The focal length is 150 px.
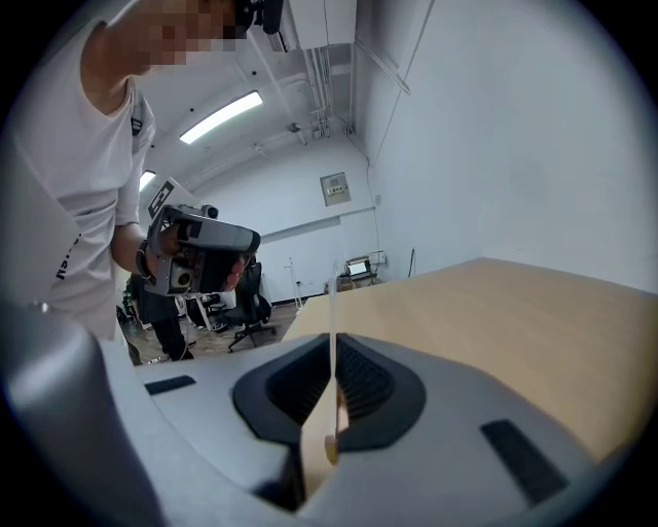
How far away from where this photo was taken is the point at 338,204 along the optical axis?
8.471ft

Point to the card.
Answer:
(331, 320)

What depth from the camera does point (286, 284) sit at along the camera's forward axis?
2991mm

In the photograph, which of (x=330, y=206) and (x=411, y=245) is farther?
(x=330, y=206)

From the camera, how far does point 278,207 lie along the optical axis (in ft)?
8.807

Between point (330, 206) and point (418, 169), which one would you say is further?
point (330, 206)

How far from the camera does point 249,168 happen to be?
2597 millimetres

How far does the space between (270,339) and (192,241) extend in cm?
213.4

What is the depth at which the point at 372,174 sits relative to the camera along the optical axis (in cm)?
234.2

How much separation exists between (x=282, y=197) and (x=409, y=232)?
2.231 metres

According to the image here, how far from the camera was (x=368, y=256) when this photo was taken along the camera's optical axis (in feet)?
7.967

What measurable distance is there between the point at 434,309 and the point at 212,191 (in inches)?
161.92

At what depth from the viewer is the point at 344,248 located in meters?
2.754

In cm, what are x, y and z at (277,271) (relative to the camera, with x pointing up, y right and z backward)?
(-21.2, -111.2, -296.1)

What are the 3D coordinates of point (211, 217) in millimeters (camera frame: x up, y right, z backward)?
(68, -194, -205)

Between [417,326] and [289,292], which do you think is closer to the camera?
[417,326]

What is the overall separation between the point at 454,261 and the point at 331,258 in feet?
6.818

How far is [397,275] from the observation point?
7.714 ft
